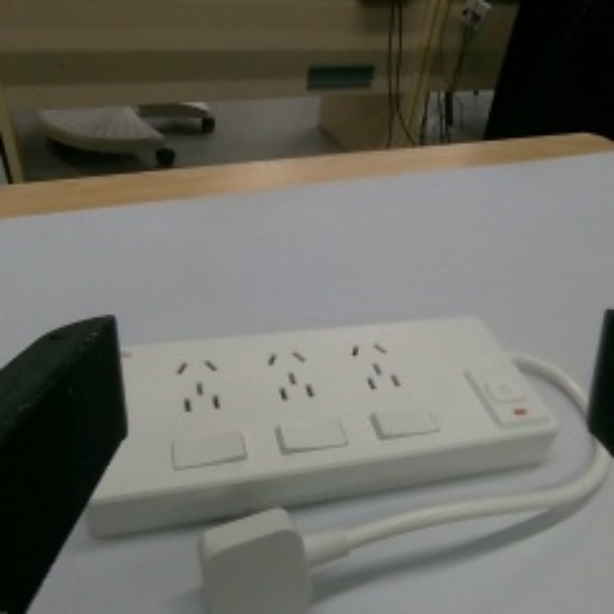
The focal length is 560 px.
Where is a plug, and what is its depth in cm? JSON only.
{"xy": [259, 558], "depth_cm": 18.9}
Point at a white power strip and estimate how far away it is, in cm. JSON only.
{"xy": [285, 418], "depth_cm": 24.8}
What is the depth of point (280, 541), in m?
0.19
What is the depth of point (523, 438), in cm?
25.8
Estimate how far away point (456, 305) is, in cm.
37.0
